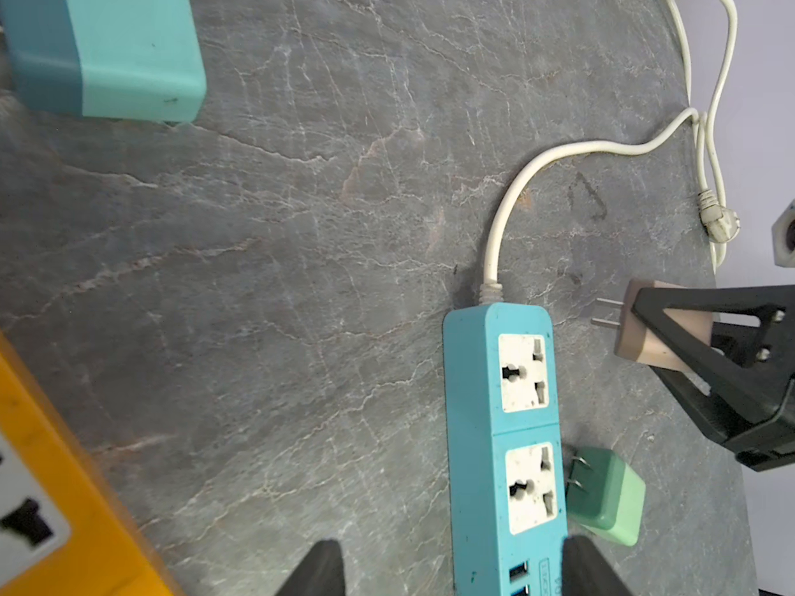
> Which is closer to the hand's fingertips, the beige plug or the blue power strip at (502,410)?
blue power strip
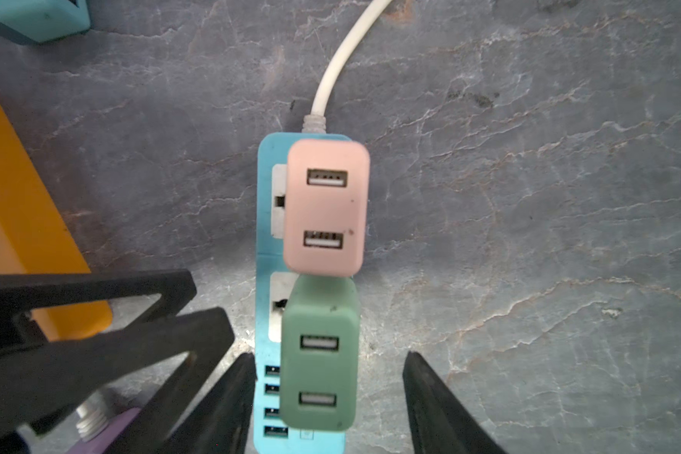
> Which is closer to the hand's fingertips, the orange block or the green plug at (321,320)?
green plug
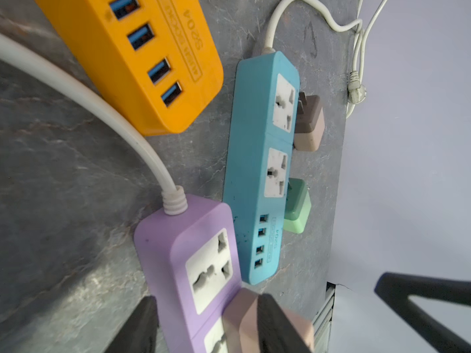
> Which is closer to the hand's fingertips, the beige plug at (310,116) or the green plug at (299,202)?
green plug
